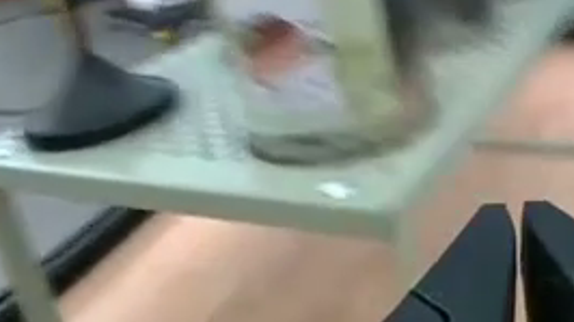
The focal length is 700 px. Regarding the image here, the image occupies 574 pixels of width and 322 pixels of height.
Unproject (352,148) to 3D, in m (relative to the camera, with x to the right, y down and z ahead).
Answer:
(0.024, -0.005, 0.248)

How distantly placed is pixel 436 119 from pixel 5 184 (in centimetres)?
18.1

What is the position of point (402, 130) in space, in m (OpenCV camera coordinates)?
(0.042, -0.011, 0.252)

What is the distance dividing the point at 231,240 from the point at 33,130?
19.9 centimetres

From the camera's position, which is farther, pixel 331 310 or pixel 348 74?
pixel 331 310

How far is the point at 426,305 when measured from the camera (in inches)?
2.80

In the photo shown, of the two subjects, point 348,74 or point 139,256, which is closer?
point 348,74

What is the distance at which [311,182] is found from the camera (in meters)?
0.24

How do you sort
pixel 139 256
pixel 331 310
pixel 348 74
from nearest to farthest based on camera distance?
pixel 348 74
pixel 331 310
pixel 139 256

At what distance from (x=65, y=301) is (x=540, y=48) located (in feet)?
1.08

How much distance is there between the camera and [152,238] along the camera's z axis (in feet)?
1.74

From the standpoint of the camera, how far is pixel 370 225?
8.65 inches

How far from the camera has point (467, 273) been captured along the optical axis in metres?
0.08

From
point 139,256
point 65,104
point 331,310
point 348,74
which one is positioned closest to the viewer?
point 348,74

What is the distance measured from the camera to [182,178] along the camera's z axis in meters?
0.27

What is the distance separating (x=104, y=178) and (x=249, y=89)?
0.07 metres

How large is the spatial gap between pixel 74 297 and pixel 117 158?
211mm

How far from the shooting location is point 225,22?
25.0 centimetres

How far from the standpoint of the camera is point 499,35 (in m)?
0.35

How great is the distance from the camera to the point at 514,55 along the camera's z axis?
316 millimetres

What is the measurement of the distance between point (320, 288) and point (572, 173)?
0.20 meters

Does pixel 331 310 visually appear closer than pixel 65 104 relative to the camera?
No

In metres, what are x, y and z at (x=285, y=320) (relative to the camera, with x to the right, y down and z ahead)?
(0.002, 0.088, 0.407)
